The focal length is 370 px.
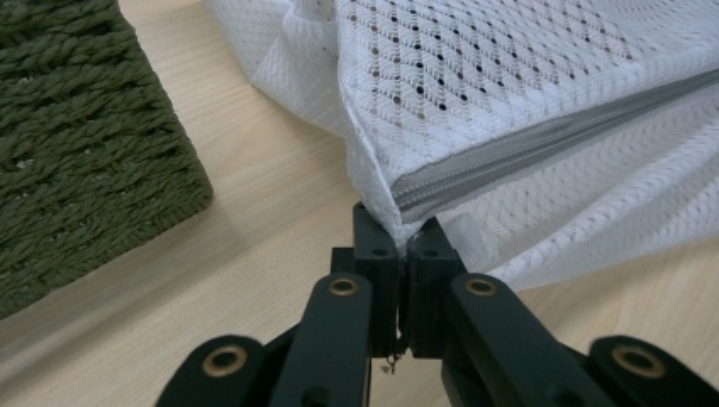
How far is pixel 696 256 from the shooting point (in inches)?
7.66

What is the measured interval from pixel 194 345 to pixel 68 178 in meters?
0.080

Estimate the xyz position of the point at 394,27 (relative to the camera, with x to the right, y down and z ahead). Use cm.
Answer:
(1.4, -6.7, 14.0)

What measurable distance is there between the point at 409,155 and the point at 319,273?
89mm

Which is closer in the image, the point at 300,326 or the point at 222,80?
the point at 300,326

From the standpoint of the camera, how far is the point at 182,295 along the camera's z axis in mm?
165

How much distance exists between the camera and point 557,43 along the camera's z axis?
16.0 cm

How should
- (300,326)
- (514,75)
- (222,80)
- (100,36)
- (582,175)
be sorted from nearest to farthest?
1. (300,326)
2. (100,36)
3. (514,75)
4. (582,175)
5. (222,80)

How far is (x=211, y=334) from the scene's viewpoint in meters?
0.156

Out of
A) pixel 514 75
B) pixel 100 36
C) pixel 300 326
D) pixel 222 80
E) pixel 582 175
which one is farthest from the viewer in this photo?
pixel 222 80

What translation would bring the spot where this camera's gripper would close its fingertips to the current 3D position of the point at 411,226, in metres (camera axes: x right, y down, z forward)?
(0.004, 0.000, -0.014)

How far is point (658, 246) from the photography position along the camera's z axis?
0.189 metres

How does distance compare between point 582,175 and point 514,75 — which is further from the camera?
point 582,175

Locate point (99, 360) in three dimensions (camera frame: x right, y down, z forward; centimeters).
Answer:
(-10.4, 6.3, 14.6)

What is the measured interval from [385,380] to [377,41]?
133mm

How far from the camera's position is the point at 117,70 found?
122mm

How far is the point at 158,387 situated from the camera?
0.468ft

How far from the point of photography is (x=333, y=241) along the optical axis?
188mm

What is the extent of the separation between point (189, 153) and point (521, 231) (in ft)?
0.495

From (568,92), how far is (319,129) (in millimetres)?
141

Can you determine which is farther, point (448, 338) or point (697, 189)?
point (697, 189)

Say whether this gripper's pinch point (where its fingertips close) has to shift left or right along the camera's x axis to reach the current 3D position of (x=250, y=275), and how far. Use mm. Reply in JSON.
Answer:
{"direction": "left", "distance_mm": 62}

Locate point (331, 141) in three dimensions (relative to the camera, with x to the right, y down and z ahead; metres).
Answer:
(-0.016, -0.038, 0.230)

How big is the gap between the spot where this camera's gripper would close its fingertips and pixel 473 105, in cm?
5.3

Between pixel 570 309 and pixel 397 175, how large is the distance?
5.02 inches

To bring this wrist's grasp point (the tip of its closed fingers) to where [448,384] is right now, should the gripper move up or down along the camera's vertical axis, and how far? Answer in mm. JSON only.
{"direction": "down", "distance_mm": 30}

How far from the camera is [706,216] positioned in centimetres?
19.0
